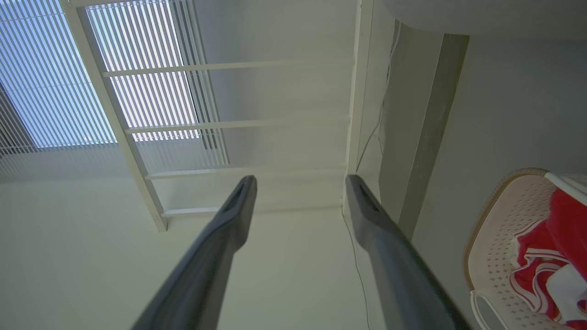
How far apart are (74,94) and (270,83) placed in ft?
2.980

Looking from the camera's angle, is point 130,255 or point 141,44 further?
point 130,255

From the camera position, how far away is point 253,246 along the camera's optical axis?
0.974 m

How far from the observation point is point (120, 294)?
2.990 feet

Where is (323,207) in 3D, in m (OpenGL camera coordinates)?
(0.139, -0.204, -1.026)

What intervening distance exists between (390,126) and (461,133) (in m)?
0.299

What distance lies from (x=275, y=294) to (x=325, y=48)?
1.031m

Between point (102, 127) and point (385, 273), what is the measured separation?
1411 millimetres

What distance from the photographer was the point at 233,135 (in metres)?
1.040

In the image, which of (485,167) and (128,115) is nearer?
(485,167)

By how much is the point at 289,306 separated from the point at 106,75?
107.3 cm

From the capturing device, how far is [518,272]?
1.327ft

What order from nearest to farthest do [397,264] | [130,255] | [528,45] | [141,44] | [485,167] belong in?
[397,264], [528,45], [485,167], [141,44], [130,255]

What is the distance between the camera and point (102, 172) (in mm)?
1079

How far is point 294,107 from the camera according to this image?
3.331ft

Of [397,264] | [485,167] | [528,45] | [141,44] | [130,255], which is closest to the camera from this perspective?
[397,264]

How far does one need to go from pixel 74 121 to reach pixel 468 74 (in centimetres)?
160.2

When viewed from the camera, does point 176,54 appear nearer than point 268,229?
Yes

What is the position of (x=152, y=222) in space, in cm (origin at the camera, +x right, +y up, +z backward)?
(-65.0, -27.4, -101.9)

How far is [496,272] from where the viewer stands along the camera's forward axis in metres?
0.420

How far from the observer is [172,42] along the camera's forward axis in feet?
2.482

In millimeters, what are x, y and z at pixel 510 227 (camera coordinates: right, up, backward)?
(399, -119, -396)

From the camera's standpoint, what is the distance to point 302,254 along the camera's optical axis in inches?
38.13
